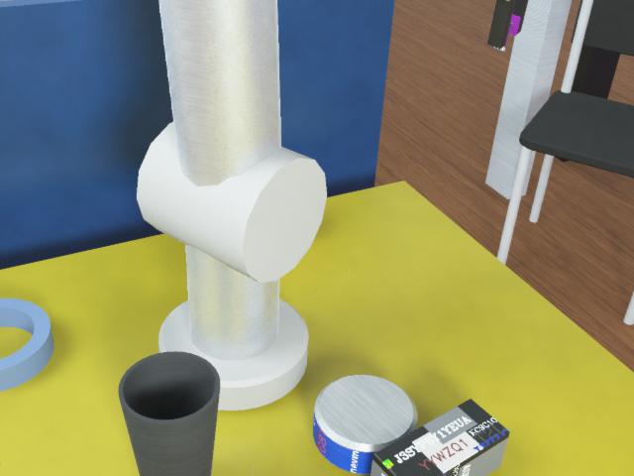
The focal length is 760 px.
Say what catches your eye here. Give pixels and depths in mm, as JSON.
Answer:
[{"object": "can", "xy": [361, 420], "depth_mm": 608}]

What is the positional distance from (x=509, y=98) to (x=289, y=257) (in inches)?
81.61

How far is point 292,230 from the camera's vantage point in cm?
59.8

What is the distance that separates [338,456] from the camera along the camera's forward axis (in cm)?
60.0

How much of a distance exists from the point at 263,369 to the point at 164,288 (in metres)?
0.193

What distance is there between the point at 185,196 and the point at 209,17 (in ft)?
0.474

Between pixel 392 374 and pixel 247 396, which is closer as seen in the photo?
pixel 247 396

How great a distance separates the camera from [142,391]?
21.61 inches

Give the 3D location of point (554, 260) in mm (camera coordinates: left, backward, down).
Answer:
(-734, -2343, 69)

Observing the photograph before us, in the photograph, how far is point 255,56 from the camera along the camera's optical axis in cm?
50.8

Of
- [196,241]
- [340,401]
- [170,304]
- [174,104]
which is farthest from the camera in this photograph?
[170,304]

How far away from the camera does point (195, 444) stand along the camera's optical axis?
0.519 metres

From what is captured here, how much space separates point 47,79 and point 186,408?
0.429 meters

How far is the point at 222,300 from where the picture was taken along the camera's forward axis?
2.040 feet

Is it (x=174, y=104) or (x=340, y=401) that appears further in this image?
(x=340, y=401)

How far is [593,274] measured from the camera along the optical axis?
7.518 ft

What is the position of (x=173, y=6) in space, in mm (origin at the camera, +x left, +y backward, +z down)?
(92, -487, -149)

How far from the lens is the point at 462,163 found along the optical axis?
9.365 feet
